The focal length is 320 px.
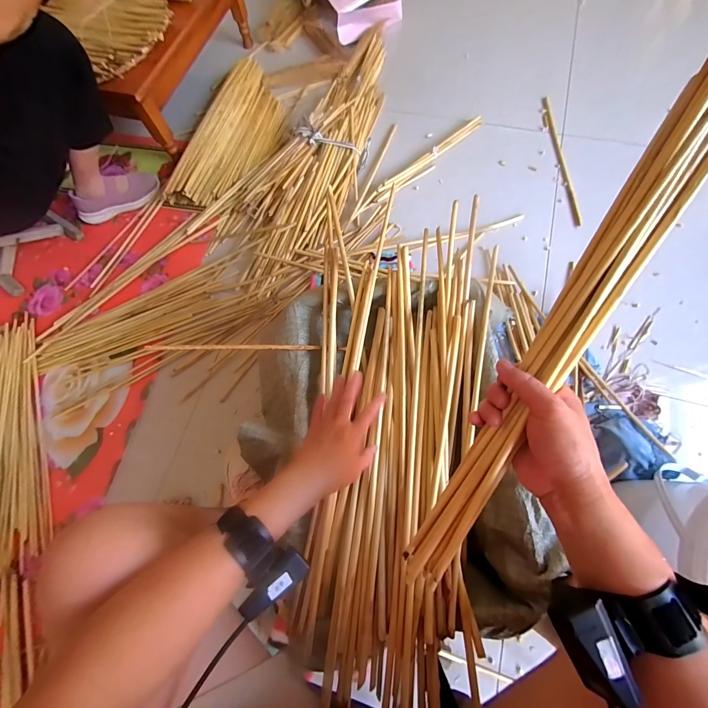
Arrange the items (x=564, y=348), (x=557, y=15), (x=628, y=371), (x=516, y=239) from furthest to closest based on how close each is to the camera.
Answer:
(x=557, y=15)
(x=516, y=239)
(x=628, y=371)
(x=564, y=348)

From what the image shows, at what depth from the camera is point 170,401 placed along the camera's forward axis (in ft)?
2.71

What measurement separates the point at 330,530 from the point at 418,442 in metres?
0.18

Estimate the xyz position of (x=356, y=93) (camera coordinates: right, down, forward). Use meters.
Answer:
(0.009, -0.885, 1.082)

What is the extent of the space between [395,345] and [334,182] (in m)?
0.68

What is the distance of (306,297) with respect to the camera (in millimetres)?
561

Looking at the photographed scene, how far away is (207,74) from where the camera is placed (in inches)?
46.83

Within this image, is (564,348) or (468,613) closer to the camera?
(564,348)

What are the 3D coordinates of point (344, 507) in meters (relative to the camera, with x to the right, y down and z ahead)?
(-0.014, 0.224, 0.465)

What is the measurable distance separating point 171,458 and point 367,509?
1.872ft

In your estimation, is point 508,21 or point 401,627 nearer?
point 401,627

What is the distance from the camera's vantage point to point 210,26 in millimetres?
1045

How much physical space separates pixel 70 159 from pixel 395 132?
0.94 m

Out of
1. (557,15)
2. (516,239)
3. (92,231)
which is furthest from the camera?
(557,15)

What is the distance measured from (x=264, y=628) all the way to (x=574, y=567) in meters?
0.67

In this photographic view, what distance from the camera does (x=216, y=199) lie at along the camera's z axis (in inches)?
39.62

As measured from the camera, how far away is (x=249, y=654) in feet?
1.22

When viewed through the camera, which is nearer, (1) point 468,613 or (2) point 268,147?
(1) point 468,613

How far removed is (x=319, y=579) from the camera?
430mm

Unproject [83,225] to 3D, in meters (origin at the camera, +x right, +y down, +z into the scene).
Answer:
(-0.860, -0.408, 1.012)

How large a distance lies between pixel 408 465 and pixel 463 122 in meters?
1.12

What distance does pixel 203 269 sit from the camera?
94.0cm

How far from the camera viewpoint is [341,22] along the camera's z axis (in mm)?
1141
